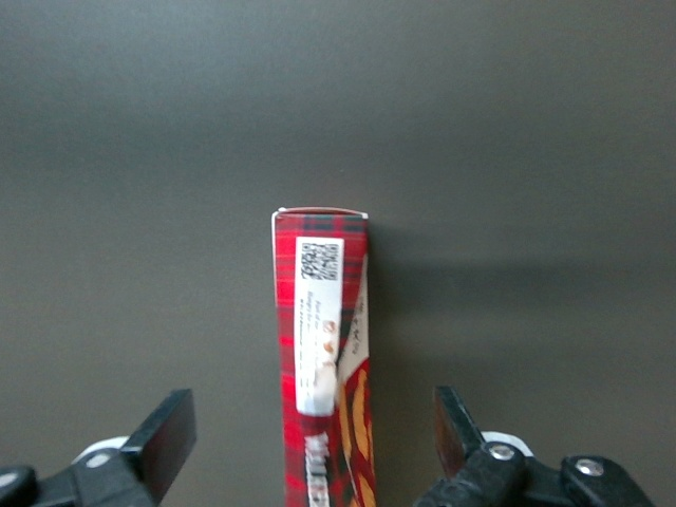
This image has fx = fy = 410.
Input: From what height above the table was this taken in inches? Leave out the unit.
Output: 11.1
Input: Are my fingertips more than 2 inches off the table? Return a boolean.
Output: True
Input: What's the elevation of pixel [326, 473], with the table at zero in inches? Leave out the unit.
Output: 4.3
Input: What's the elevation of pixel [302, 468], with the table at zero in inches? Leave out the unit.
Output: 4.2
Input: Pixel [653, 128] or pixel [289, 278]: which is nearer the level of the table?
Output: pixel [653, 128]
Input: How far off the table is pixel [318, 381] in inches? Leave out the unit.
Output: 4.3
